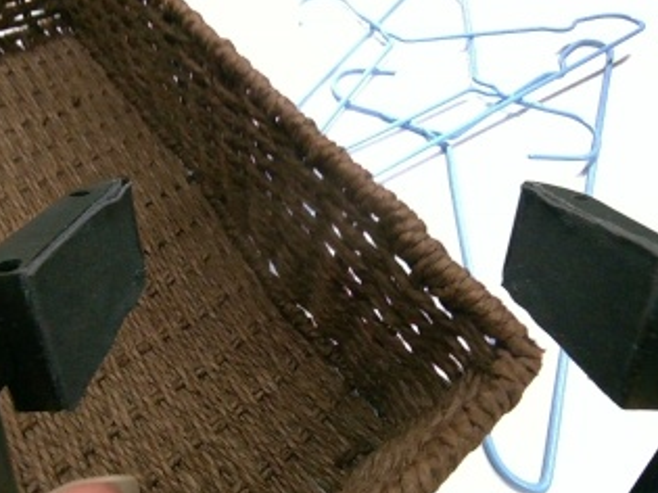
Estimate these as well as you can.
Straight-line distance, the surface at <402, 191> to the surface at <201, 343>: 16.0 cm.
Relative to the camera, the surface at <573, 57> sits at a depth of 41.5 cm.
The z-distance from the camera to the surface at <34, 207> is 24.6 cm.
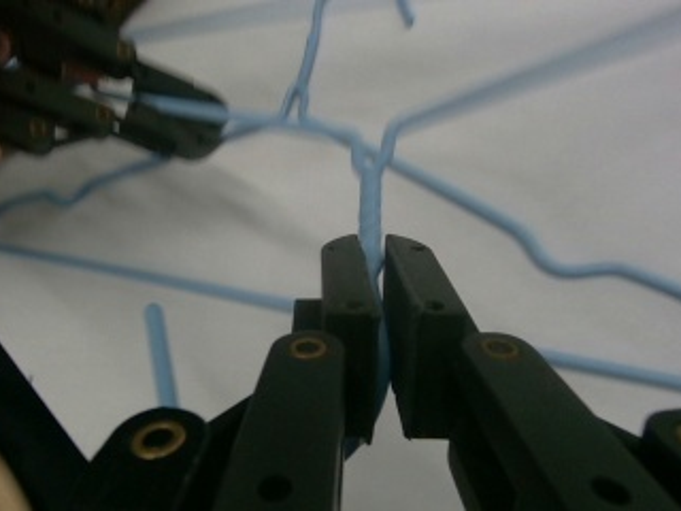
Straight-line distance, the surface at <269, 241> to the surface at <599, 226>: 14.6 cm.
Relative to the camera, the surface at <599, 226> sits at a depth of 18.9 cm.
The z-distance from the camera to the surface at <641, 130> is 19.6 cm.
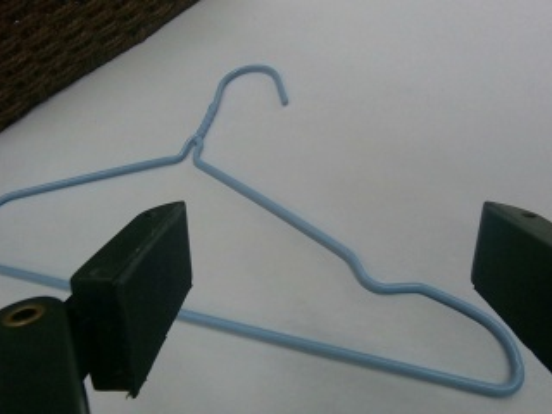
Straight-line distance, the surface at <271, 71> to the surface at <420, 318>: 21.1 cm.
Relative to the camera, the surface at <309, 211> sits at a depth of 21.8 cm.
The z-distance from the camera to the surface at <444, 106> is 24.0 cm.
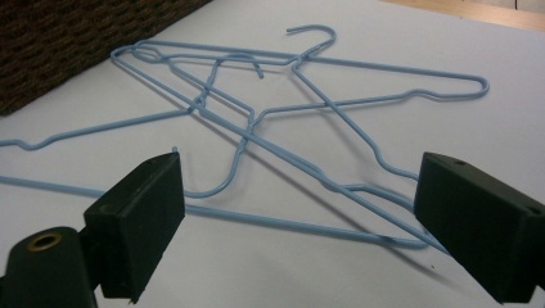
Straight-line distance, the surface at <503, 266> to the basket seen at <64, 39>: 38.7 cm.
Relative to the camera, the basket seen at <64, 39> sits at a depth of 29.4 cm.
The z-distance from the camera to the surface at <284, 263> is 17.9 cm.
